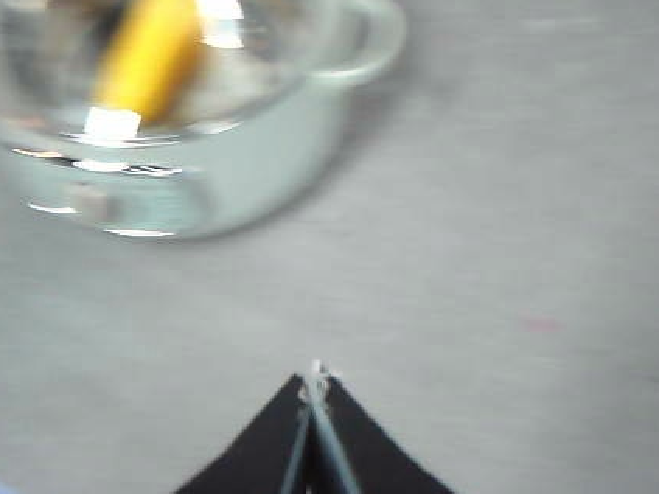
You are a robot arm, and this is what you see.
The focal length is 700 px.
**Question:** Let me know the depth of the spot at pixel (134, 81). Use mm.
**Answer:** 468 millimetres

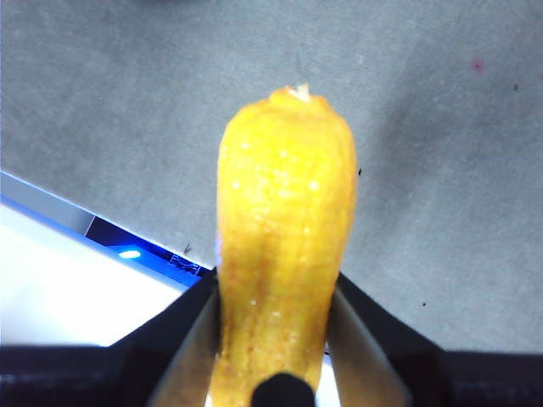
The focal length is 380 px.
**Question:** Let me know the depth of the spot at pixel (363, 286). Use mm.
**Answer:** 331 millimetres

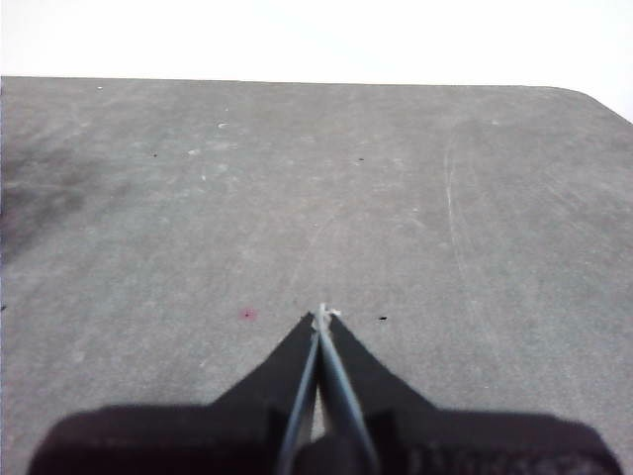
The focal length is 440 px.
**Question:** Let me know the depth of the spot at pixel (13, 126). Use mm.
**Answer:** 543 millimetres

